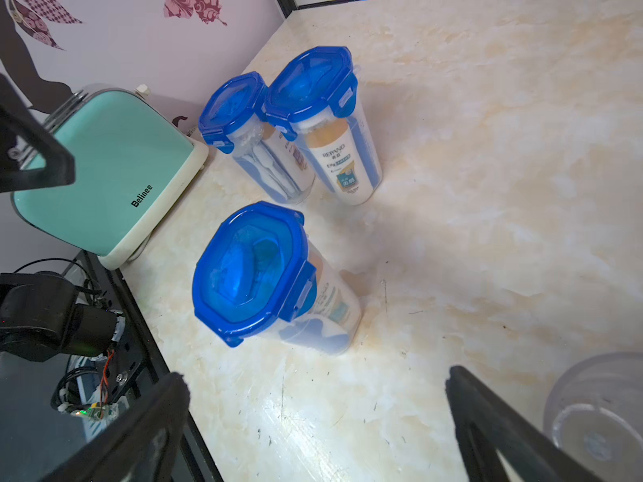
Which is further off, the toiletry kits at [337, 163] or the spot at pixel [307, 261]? The toiletry kits at [337, 163]
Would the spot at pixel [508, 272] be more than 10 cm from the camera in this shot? Yep
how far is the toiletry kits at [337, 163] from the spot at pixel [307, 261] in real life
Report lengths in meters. Roughly 0.141 m
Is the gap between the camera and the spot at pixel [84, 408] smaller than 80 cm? Yep
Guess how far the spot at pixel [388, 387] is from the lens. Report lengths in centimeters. Roughly 24.5 cm
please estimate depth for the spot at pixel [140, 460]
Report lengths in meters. Roughly 0.070 m
